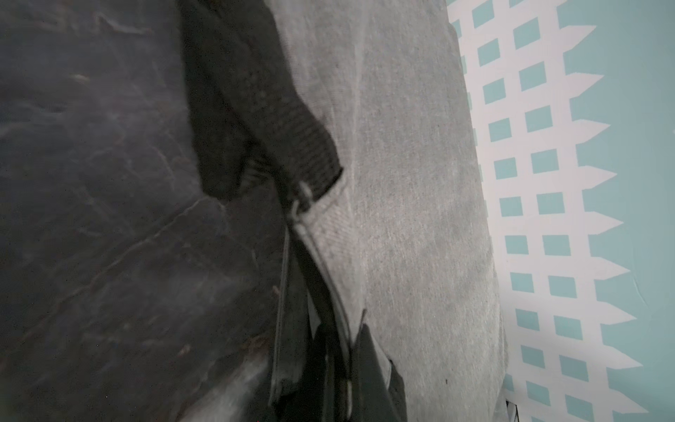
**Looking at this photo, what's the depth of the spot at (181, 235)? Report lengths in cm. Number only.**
9.2

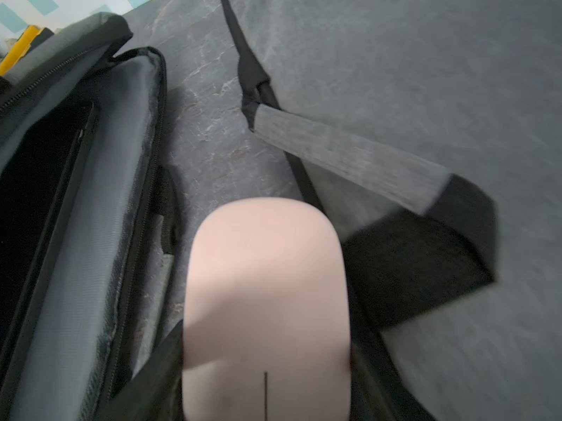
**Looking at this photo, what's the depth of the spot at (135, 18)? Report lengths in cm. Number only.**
29.5

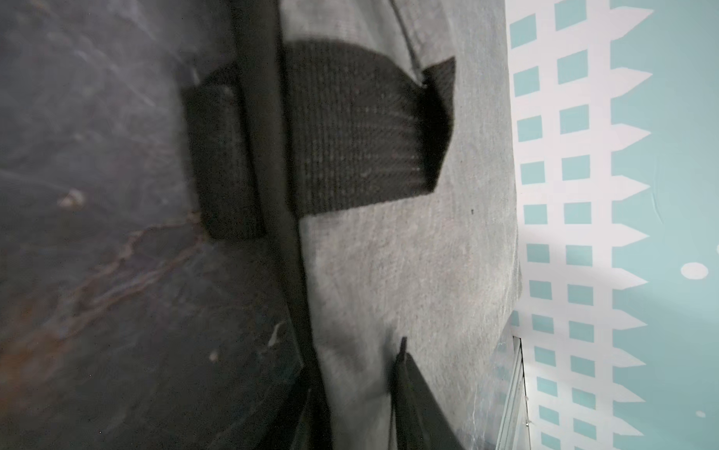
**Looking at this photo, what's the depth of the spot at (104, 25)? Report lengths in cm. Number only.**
5.5

